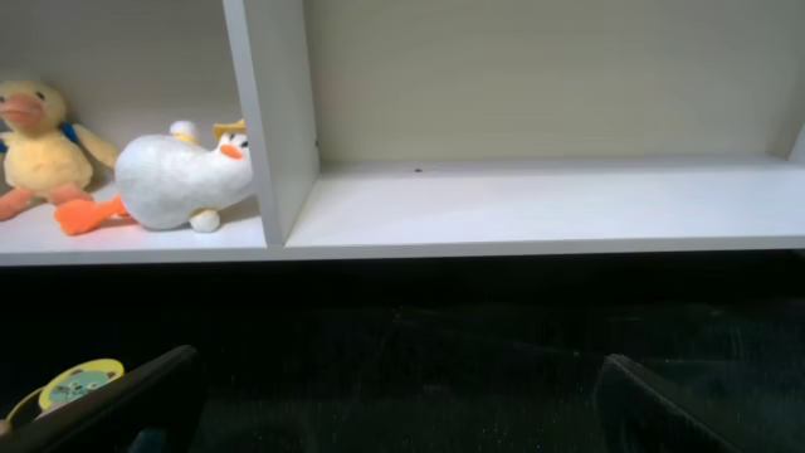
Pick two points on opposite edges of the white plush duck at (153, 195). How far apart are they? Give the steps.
Actual size ≈ 7.4 cm
Opposite edges: (152, 137), (154, 228)
Apparent size = √((154 - 152)² + (228 - 137)²) = 91 px
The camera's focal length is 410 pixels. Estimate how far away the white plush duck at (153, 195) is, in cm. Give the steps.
Distance from the camera = focal length × actual size / apparent size = 410 × 7.4 / 91 = 33.3 cm
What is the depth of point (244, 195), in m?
0.34
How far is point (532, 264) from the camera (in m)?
0.42
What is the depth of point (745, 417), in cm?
26.8
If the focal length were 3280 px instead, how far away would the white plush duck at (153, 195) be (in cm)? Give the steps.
Distance from the camera = focal length × actual size / apparent size = 3280 × 7.4 / 91 = 266.7 cm
